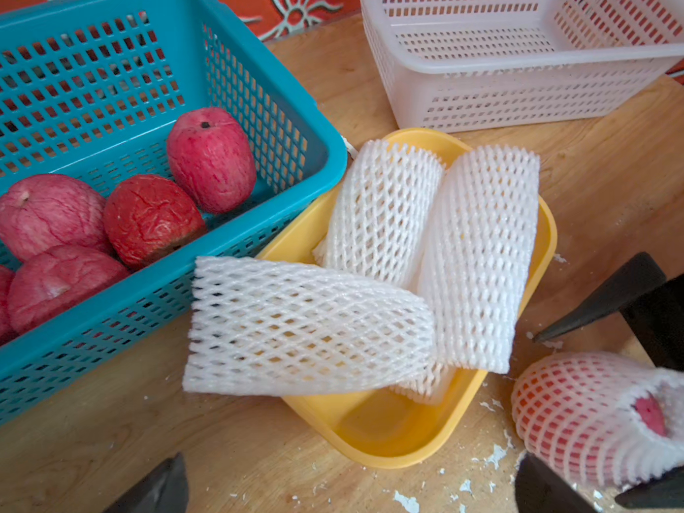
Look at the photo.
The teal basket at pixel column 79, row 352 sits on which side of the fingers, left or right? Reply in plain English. Relative to the gripper, the teal basket at pixel column 79, row 352 is on the left.
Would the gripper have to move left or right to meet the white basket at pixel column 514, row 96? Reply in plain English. The lateral correction needed for the white basket at pixel column 514, row 96 is to the right.
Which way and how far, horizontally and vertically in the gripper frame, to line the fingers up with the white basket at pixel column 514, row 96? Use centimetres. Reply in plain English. In the gripper's own frame, pointing the fingers straight at the white basket at pixel column 514, row 96 calls for a shift of 16.9 cm to the right and 9.7 cm up.
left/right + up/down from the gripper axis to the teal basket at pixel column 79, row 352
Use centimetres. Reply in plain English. The in-plane displacement from the gripper axis to the teal basket at pixel column 79, row 352 amounts to 17.2 cm to the left and 4.1 cm down.
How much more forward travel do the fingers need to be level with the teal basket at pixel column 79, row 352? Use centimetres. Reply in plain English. For the fingertips to be even with the teal basket at pixel column 79, row 352, the arm must advance 10.5 cm.
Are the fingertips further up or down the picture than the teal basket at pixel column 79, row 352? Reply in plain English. In the picture, the fingertips appear further down.
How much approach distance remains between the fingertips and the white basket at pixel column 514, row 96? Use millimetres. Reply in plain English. Along where the gripper points, the separation between its tips and the white basket at pixel column 514, row 96 is 331 mm.
